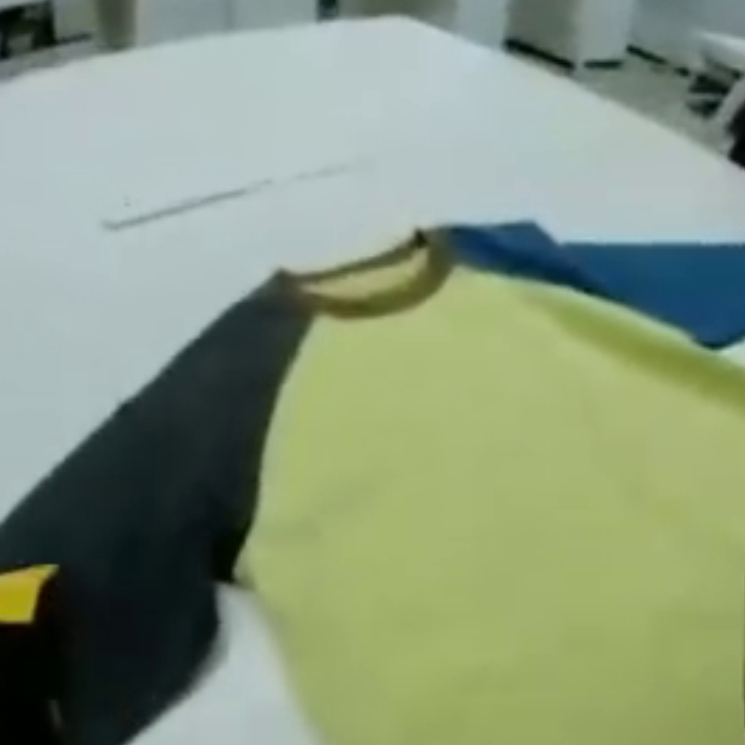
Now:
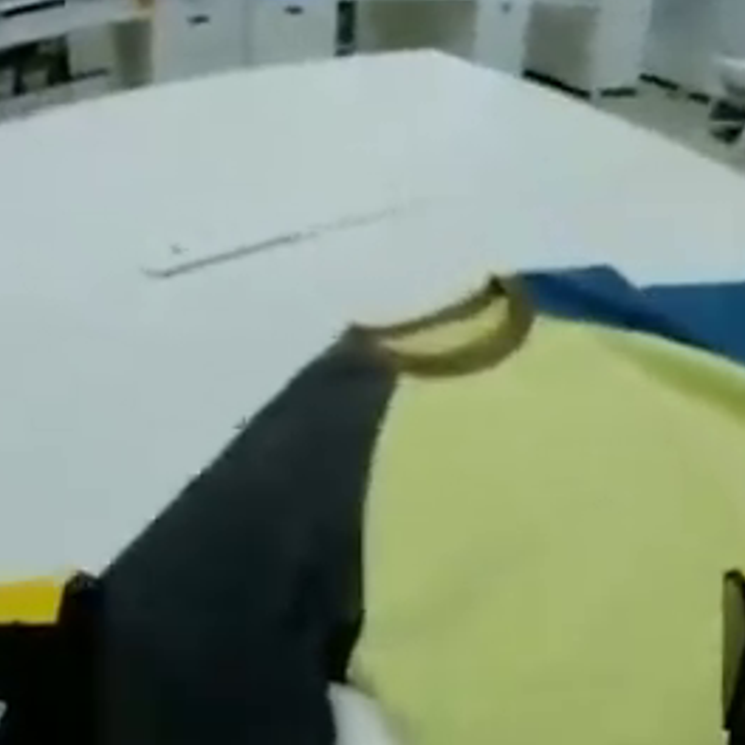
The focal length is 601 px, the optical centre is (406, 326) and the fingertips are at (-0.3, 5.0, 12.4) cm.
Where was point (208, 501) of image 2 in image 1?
[133, 422]
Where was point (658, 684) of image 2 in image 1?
[538, 607]
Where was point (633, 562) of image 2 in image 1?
[519, 494]
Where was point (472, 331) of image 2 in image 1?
[391, 278]
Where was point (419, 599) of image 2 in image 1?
[309, 513]
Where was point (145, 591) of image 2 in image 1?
[68, 500]
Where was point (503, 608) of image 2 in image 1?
[384, 525]
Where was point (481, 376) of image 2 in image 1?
[393, 319]
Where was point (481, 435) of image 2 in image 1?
[384, 371]
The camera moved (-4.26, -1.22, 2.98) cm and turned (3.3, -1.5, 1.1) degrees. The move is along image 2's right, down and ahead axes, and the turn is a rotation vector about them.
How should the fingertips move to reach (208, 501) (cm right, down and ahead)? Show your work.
Same point in image 1: (133, 422)
Lens distortion: too large to triangulate
Depth ≈ 26.7 cm
Right of the camera ≈ -9.4 cm
Down from the camera ≈ 8.3 cm
Offset = (right, down, depth) - fingertips = (-9.4, 8.3, 26.7) - (-0.3, 5.0, 12.4) = (-9.1, 3.3, 14.3) cm
Would closing now pinch that exact spot? no
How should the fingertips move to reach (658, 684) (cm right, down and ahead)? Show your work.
Same point in image 1: (538, 607)
Lens distortion: too large to triangulate
Depth ≈ 20.0 cm
Right of the camera ≈ 10.5 cm
Down from the camera ≈ 14.8 cm
Offset = (right, down, depth) - fingertips = (10.5, 14.8, 20.0) - (-0.3, 5.0, 12.4) = (10.8, 9.8, 7.6) cm
Would closing now pinch that exact spot? no
